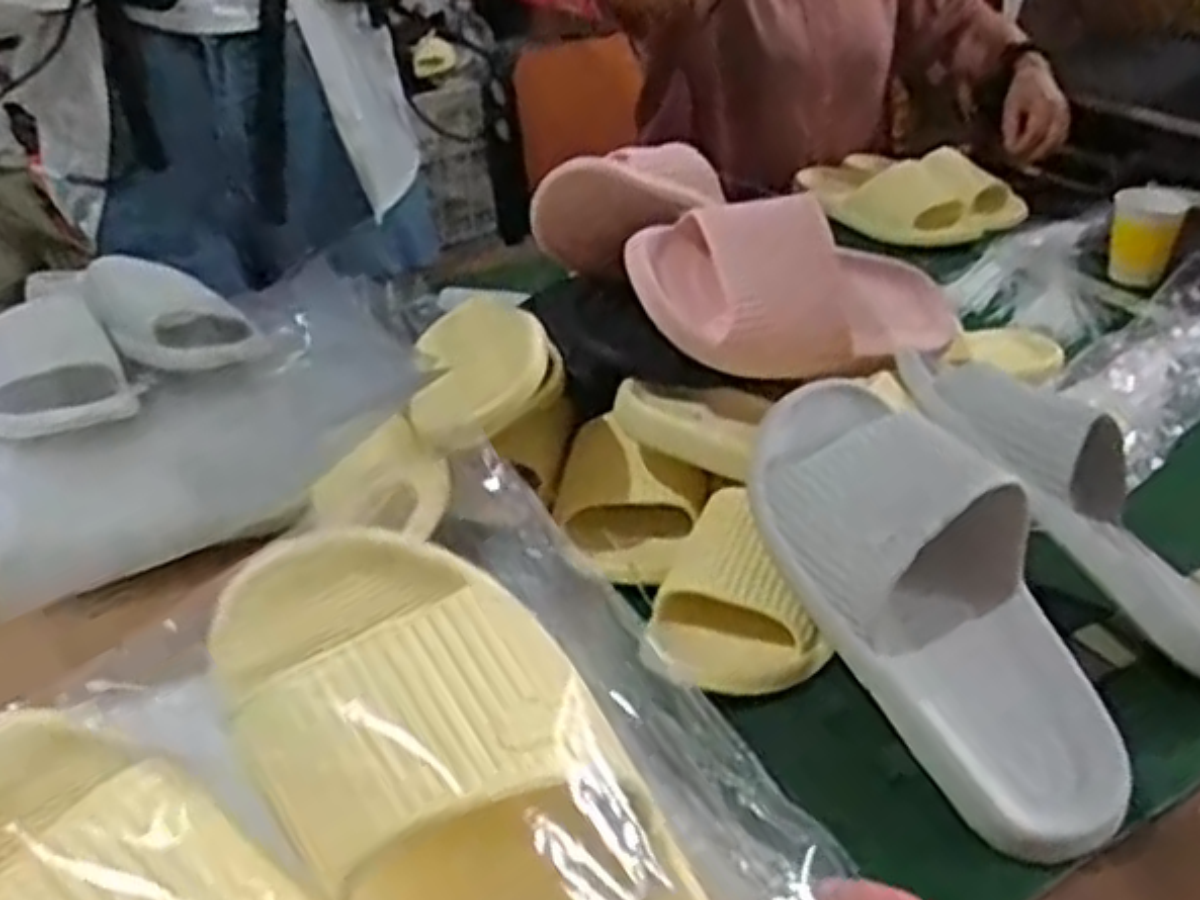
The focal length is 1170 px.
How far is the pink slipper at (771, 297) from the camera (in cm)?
76.3
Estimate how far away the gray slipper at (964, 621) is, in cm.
60.0
